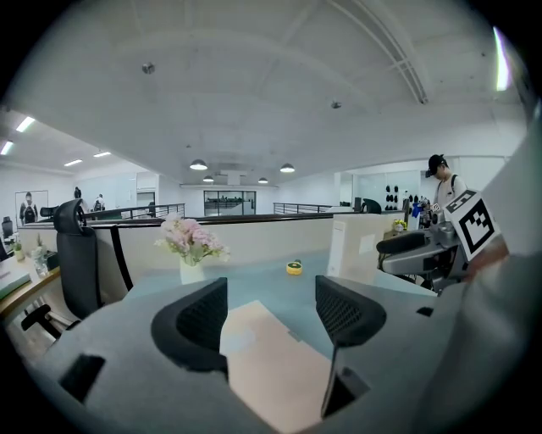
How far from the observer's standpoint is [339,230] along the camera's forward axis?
1.130 ft

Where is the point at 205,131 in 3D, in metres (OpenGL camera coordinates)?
(-2.046, 2.628, -3.391)

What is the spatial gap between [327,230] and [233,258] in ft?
2.26

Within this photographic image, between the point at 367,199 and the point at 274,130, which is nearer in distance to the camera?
the point at 367,199

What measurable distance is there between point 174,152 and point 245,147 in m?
2.75

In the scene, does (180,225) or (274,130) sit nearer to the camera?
(180,225)

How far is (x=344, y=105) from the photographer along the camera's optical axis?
231.5 cm

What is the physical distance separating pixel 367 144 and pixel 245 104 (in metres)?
3.28

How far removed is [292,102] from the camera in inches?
98.17

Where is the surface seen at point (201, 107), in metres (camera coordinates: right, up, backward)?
(-1.698, 2.657, -2.372)

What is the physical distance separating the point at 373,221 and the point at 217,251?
1.537ft

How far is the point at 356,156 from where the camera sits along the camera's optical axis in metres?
2.96

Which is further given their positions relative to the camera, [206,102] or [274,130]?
[274,130]

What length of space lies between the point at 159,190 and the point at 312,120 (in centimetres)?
588.3

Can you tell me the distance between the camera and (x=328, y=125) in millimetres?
3235

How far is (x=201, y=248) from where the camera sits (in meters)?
0.29

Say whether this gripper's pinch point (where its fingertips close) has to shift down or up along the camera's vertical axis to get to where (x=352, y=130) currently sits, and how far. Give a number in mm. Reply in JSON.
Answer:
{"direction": "up", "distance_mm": 2426}

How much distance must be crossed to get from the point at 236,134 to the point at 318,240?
14.411ft

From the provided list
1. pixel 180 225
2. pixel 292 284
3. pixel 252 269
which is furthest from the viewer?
pixel 252 269

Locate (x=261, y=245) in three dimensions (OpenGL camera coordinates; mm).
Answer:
(-49, -179, -719)

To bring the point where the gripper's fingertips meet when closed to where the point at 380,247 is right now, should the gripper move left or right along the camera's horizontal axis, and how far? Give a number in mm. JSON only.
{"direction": "right", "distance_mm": 211}

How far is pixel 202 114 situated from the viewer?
2.63 meters

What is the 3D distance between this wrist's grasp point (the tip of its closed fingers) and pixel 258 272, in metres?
0.55

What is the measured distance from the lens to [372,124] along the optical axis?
2.30 meters

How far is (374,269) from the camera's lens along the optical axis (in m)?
0.38

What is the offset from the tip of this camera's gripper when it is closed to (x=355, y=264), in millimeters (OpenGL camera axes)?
(263, -107, -235)

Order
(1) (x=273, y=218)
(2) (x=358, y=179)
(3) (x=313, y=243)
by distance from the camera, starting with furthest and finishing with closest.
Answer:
1. (2) (x=358, y=179)
2. (3) (x=313, y=243)
3. (1) (x=273, y=218)
